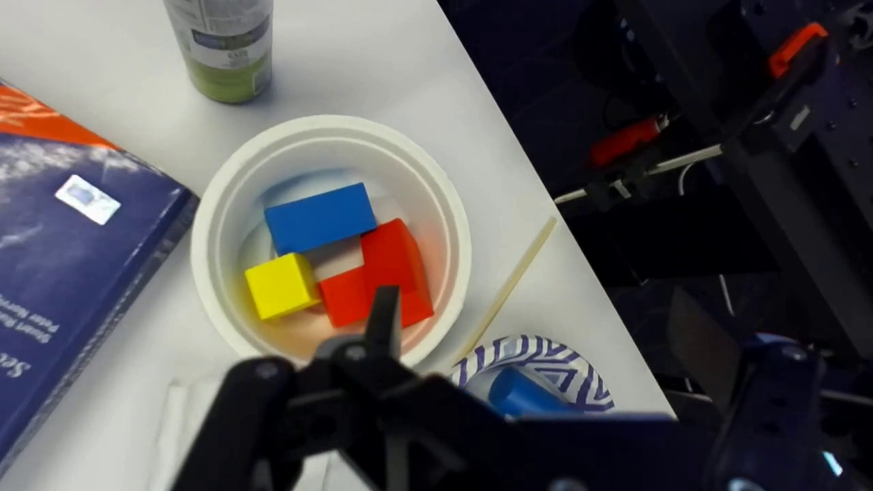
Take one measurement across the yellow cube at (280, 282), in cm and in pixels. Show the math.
Actual size ≈ 3.2 cm
Edge pixels: (273, 259), (291, 313)
Size in pixels = √((291 − 273)² + (313 − 259)²) = 57 px
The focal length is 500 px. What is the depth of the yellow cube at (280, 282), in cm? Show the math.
Distance from the camera = focal length × actual size / size in pixels = 500 × 3.2 / 57 = 28.1 cm
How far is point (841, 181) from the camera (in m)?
0.28
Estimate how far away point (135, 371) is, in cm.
29.4
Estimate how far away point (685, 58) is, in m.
0.27
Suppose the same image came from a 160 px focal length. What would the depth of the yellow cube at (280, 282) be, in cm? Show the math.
Distance from the camera = focal length × actual size / size in pixels = 160 × 3.2 / 57 = 9.0 cm
